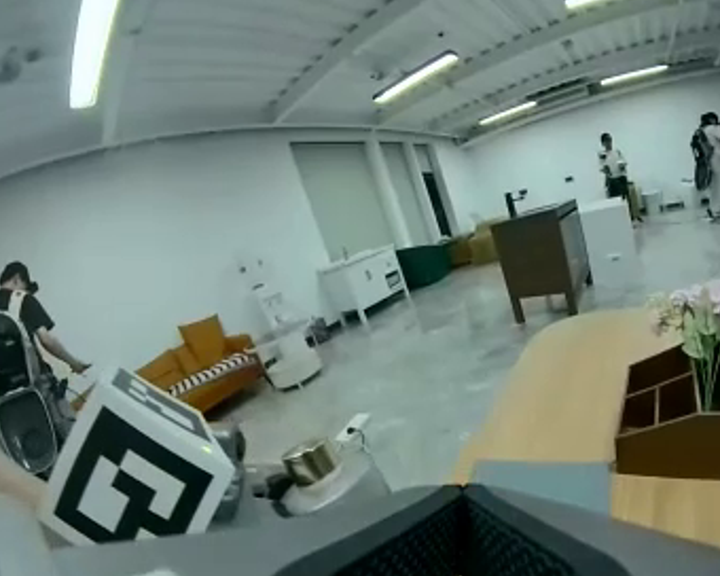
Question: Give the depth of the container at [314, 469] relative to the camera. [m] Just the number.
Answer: 0.17

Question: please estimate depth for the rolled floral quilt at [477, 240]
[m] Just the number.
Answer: not in the image

